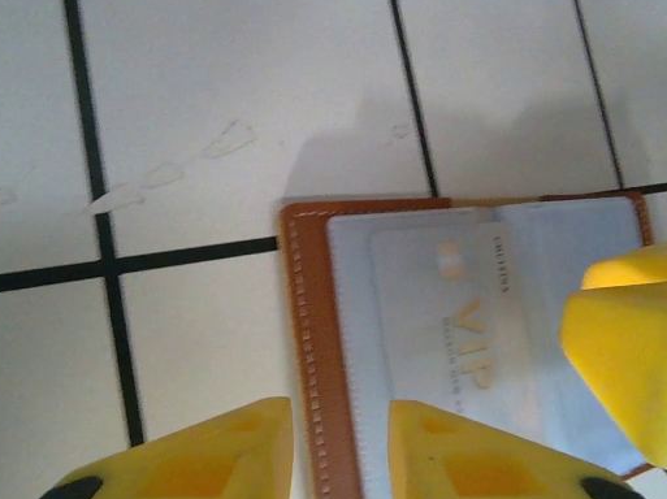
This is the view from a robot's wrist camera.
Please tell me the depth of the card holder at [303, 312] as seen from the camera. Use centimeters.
Close to 14 cm.

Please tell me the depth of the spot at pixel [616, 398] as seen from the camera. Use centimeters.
Close to 11 cm.

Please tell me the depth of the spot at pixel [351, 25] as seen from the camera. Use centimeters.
Close to 16 cm.

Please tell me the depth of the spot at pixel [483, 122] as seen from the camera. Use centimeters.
Close to 18 cm.

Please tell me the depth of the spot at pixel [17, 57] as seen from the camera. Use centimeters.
Close to 12 cm.

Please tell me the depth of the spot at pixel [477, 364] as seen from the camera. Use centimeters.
Close to 16 cm.

